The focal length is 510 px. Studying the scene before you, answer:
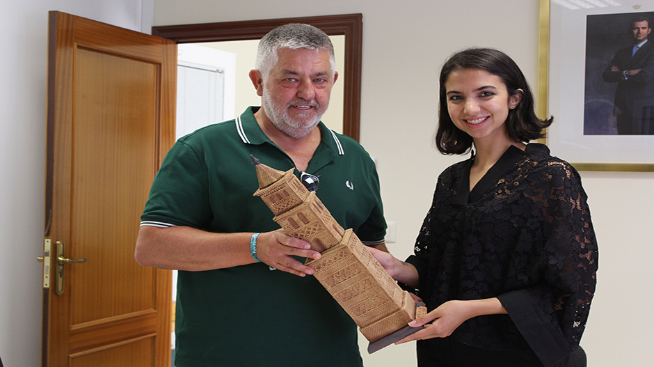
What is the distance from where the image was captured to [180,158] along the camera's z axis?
1373 millimetres

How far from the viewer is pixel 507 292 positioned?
1294mm

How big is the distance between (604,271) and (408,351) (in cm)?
103

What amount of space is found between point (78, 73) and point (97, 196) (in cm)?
60

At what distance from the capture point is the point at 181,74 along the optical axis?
18.1ft

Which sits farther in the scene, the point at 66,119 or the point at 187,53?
the point at 187,53

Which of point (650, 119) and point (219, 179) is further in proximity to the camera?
point (650, 119)

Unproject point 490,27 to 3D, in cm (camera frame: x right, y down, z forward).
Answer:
(82, -78, 254)

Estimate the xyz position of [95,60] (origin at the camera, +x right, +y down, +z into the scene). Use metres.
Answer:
(-1.14, -0.61, 2.51)

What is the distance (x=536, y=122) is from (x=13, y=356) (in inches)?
96.7

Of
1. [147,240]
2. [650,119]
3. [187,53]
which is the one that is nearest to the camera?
[147,240]

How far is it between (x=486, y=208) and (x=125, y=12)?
8.29ft

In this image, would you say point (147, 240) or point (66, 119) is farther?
point (66, 119)

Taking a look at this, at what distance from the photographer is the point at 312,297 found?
1409 mm

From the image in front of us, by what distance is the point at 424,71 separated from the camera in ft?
8.67

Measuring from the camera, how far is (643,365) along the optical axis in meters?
2.37

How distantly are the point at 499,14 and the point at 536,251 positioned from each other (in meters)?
1.65

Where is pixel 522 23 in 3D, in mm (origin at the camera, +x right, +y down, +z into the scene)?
(959, -787, 2500)

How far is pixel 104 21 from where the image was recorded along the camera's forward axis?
285 centimetres

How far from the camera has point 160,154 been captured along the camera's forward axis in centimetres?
285

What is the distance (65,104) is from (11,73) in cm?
27

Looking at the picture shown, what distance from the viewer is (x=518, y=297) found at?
1.25m

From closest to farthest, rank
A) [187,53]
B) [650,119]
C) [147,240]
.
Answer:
[147,240] < [650,119] < [187,53]
